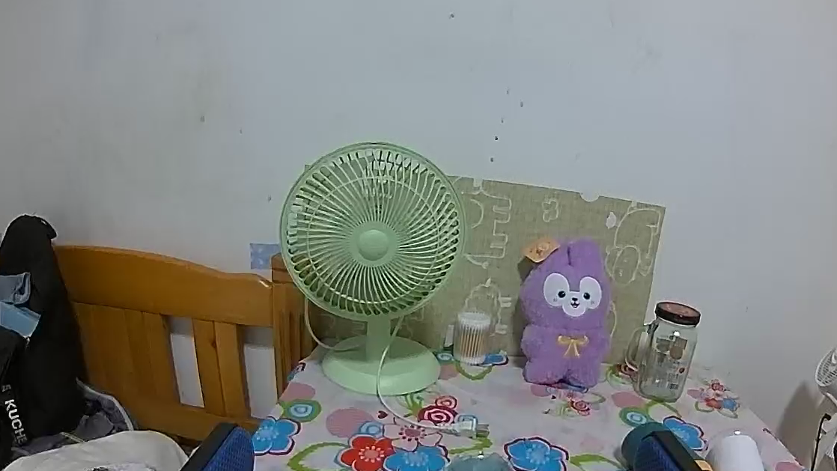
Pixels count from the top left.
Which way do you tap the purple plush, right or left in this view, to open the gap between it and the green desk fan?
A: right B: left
A: right
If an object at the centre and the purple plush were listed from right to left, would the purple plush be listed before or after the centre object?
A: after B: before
B: before
